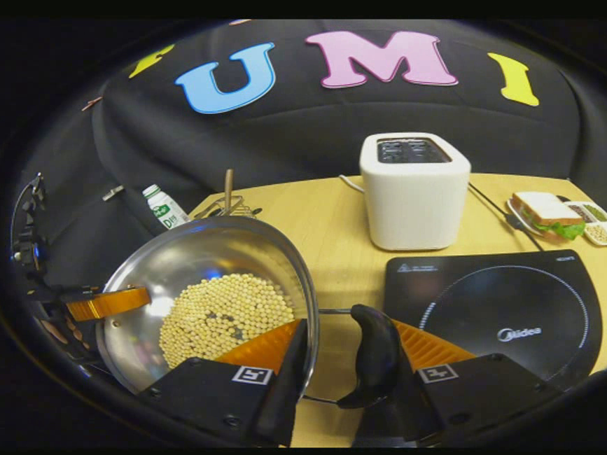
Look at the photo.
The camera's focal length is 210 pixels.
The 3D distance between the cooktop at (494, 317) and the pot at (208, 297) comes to 31.1 centimetres.
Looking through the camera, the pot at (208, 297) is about 21.6 centimetres away.
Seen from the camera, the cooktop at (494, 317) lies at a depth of 11.7 centimetres.
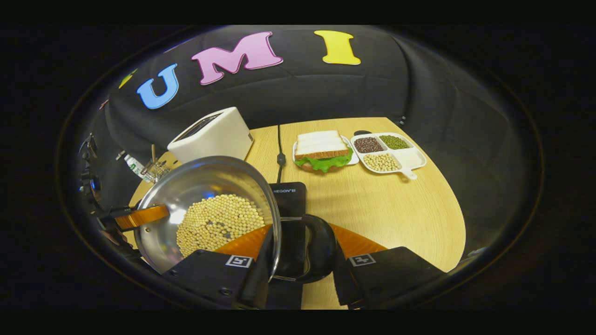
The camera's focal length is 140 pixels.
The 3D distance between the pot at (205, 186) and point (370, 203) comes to 27.7 centimetres.
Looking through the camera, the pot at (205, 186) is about 20.8 centimetres away.
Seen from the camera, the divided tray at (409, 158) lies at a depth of 22.9 centimetres.
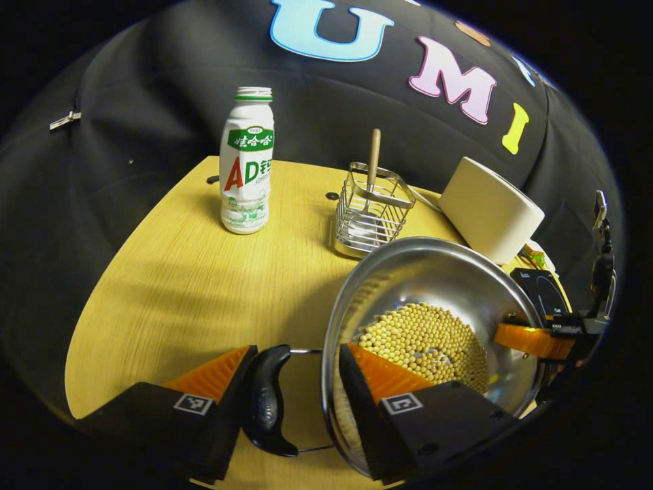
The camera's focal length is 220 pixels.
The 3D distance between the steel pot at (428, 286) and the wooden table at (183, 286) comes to 26.3 centimetres.
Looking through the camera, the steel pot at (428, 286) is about 23.2 centimetres away.
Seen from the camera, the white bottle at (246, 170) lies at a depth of 19.8 centimetres.
